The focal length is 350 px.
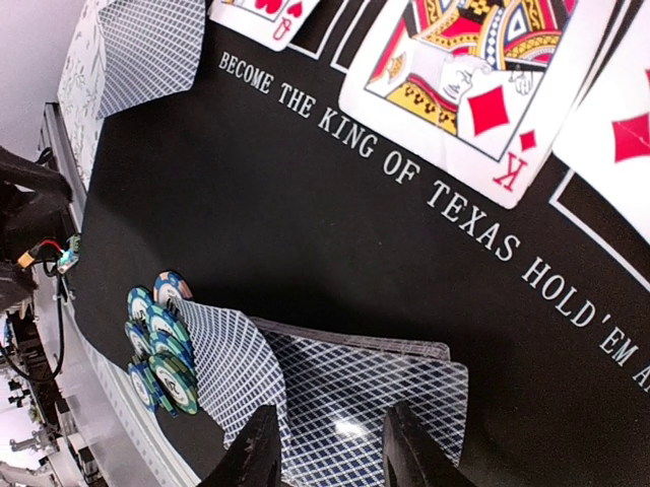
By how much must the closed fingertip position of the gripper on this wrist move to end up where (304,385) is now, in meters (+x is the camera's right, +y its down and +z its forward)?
(-0.009, -0.007, 0.009)

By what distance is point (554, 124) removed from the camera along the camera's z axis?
68mm

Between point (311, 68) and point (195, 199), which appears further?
point (195, 199)

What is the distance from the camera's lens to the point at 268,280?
0.417ft

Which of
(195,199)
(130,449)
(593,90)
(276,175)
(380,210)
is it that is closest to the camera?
(593,90)

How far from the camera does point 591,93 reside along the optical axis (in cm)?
6.0

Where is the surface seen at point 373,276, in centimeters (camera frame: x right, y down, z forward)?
(1.4, 1.1, 10.3)

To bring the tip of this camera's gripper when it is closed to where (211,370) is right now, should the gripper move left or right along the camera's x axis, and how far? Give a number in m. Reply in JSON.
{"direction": "left", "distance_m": 0.052}

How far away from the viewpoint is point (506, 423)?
8.3 centimetres

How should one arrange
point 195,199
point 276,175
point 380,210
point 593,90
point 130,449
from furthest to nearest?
point 130,449 > point 195,199 > point 276,175 > point 380,210 > point 593,90

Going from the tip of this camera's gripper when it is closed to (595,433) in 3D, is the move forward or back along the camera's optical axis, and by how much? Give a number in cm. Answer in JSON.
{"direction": "back", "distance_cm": 2.6}

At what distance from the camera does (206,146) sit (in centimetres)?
13.9

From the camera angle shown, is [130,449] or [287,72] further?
[130,449]

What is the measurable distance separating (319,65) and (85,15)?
351mm

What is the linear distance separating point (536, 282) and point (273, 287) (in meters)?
0.088

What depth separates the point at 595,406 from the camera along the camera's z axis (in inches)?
2.66

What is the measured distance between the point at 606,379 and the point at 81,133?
373mm

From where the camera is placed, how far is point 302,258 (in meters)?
0.117

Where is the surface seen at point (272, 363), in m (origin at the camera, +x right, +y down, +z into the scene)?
(-0.017, 0.037, 0.101)

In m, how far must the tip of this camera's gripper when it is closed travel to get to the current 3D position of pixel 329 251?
0.052

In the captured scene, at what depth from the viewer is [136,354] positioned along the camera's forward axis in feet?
0.621

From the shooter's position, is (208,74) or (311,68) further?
(208,74)

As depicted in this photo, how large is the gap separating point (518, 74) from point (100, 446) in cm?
62.5

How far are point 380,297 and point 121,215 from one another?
0.547ft

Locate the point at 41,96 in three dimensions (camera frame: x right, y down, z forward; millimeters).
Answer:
(-407, -206, 345)

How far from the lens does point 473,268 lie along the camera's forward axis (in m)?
0.086

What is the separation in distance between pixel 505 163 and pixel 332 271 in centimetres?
6.2
